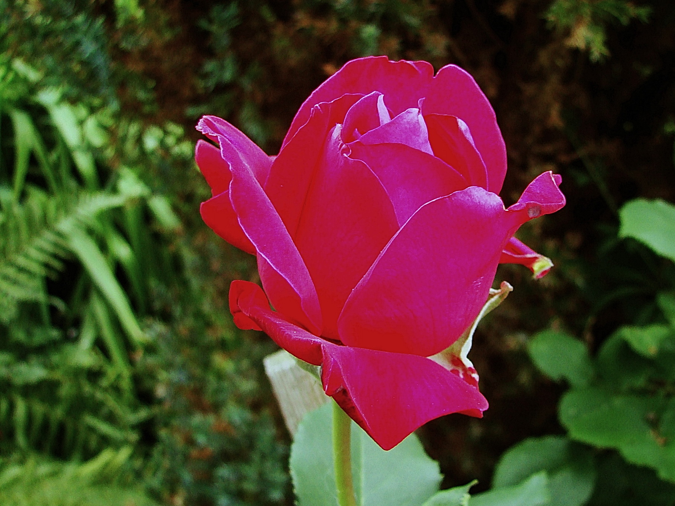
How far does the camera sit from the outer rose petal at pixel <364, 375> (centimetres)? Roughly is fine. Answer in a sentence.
The camera is separated from the outer rose petal at pixel <364, 375> by 20 cm.

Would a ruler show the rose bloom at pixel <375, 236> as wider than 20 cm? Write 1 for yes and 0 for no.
0

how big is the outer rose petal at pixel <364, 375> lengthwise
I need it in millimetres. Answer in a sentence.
From one end to the other, the outer rose petal at pixel <364, 375> is roughly 57 mm.

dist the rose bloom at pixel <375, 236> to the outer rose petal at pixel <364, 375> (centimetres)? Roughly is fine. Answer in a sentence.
The rose bloom at pixel <375, 236> and the outer rose petal at pixel <364, 375> sit about 3 cm from each other.

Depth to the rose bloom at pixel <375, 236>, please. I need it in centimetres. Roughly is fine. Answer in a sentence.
The rose bloom at pixel <375, 236> is at a depth of 21 cm.

